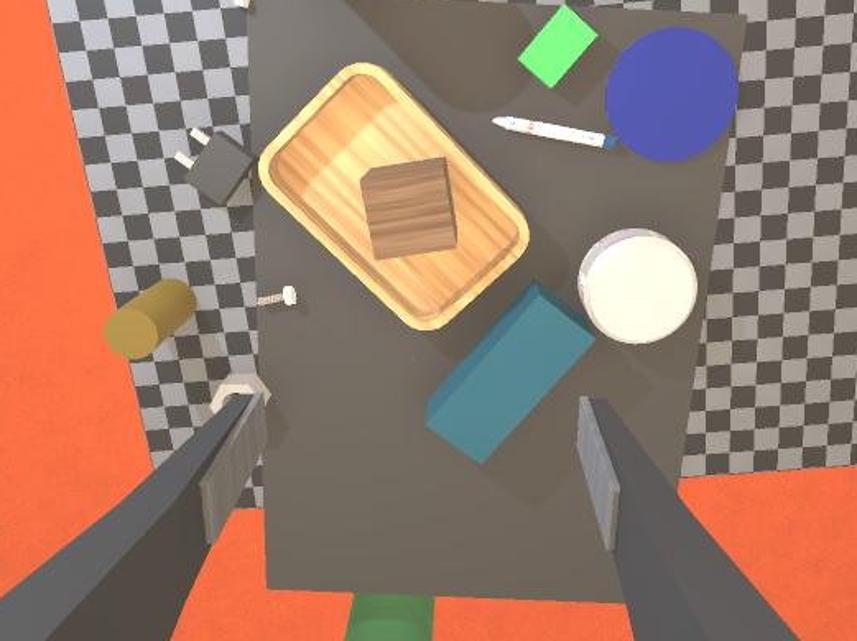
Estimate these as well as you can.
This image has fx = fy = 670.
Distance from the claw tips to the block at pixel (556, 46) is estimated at 35 centimetres.
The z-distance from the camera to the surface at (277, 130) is 50 centimetres.
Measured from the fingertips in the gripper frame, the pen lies 8 centimetres to the right, 4 centimetres up and 34 centimetres forward.
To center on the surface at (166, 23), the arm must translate left.
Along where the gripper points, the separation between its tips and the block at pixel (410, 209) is 29 centimetres.
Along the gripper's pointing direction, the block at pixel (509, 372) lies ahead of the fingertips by 30 centimetres.
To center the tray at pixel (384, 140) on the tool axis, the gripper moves 5 centimetres to the left and 3 centimetres up.
